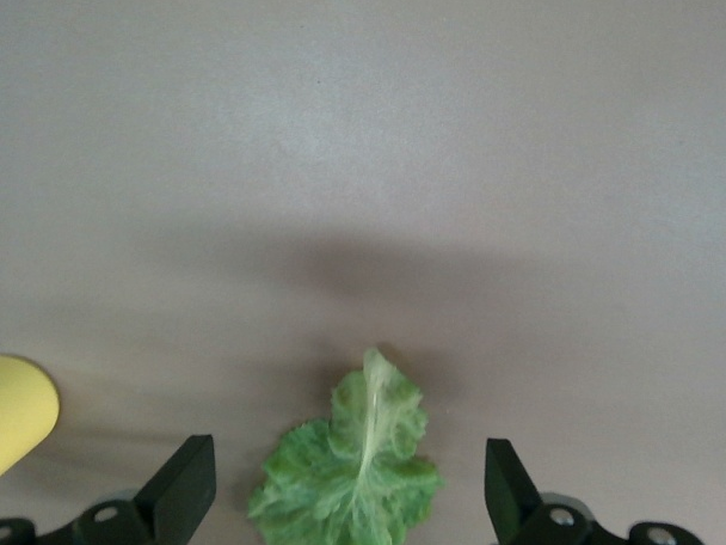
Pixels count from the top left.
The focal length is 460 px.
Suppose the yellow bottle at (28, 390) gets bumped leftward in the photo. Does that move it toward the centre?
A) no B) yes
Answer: A
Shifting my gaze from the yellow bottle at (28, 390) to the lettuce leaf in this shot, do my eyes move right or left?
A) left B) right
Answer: B
